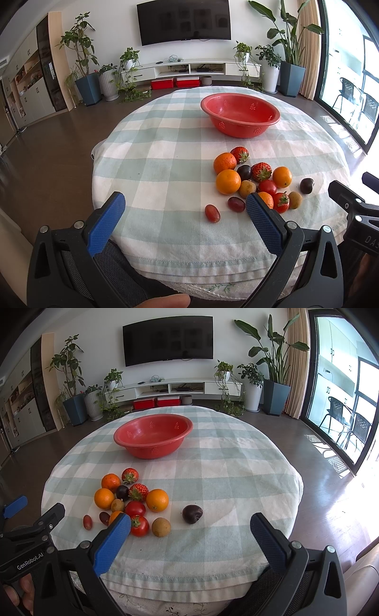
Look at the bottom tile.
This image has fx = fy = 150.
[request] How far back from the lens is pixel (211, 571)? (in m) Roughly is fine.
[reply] 0.15
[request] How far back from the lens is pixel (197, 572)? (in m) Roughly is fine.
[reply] 0.15
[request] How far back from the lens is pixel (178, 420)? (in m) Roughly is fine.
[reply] 0.39
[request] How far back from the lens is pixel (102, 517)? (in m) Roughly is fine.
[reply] 0.20
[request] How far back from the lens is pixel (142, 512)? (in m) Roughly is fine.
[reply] 0.21
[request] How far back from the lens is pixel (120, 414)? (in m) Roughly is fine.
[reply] 1.85
